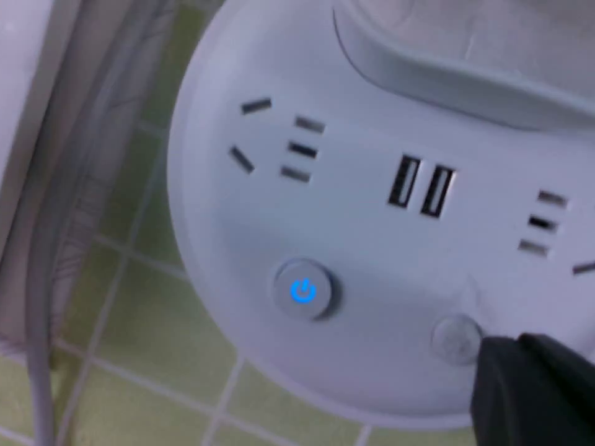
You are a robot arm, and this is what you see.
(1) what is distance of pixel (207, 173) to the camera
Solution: 14.7 centimetres
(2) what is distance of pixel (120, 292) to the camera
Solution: 18.7 centimetres
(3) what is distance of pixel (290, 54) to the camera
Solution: 13.9 centimetres
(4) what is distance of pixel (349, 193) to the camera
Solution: 14.3 centimetres
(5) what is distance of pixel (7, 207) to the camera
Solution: 15.3 centimetres
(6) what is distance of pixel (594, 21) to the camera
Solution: 13.4 centimetres
